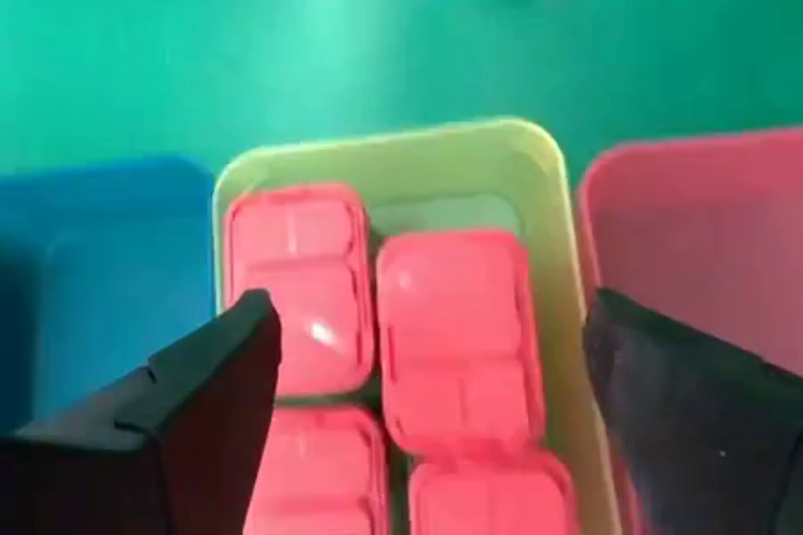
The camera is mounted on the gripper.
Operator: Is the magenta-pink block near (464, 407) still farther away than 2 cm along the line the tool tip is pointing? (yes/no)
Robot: yes
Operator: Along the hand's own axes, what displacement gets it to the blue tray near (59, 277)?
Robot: left by 16.6 cm, down by 6.7 cm and forward by 15.8 cm
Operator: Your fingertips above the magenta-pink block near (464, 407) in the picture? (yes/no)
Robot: yes
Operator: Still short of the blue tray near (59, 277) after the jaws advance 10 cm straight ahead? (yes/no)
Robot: yes
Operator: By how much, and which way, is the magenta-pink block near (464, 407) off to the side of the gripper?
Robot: right by 1.5 cm
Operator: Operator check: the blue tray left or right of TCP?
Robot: left
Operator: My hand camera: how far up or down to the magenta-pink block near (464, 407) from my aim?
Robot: down by 5.4 cm
